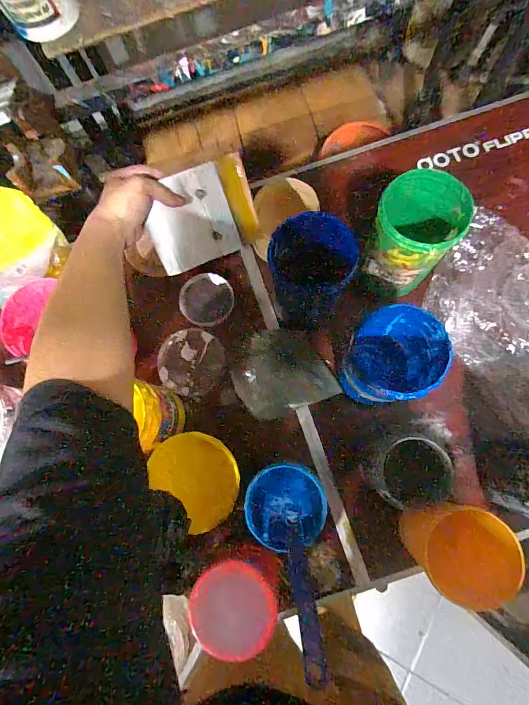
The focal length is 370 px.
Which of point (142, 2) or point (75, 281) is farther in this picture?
point (142, 2)

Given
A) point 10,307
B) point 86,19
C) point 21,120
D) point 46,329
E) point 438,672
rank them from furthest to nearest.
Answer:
point 438,672 > point 86,19 > point 21,120 > point 10,307 > point 46,329

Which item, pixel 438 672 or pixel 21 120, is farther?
pixel 438 672

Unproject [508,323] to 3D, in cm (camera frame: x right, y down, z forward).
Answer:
(33.0, -4.0, 49.4)

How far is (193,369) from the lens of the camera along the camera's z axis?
0.52 meters

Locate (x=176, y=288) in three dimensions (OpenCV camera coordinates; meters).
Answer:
(-0.131, -0.095, 0.543)

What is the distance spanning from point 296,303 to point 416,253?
175 mm

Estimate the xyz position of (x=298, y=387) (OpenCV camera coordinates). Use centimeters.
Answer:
(4.7, 4.9, 50.2)

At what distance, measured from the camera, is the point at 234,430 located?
1.644 ft

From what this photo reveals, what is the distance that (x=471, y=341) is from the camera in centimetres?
49.9

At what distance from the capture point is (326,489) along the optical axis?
484mm

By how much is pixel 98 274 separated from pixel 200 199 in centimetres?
16.1

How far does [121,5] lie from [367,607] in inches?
59.08

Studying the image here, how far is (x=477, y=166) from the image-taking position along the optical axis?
1.902 ft

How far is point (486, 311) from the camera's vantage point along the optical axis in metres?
0.50

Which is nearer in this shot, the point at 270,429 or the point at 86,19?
the point at 270,429

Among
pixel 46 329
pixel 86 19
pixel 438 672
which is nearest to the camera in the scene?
pixel 46 329

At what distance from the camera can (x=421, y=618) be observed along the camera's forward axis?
3.535ft

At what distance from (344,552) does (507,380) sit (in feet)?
1.00

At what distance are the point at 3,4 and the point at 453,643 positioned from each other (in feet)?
5.77

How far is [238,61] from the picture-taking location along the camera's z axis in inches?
22.62

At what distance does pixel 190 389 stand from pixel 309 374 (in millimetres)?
167

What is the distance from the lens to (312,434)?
498mm
